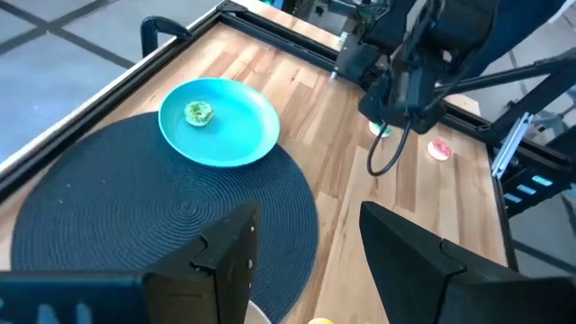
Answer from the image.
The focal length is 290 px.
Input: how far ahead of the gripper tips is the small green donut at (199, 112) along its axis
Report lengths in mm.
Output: 414
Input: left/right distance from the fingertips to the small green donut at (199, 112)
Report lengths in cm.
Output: left 17.1
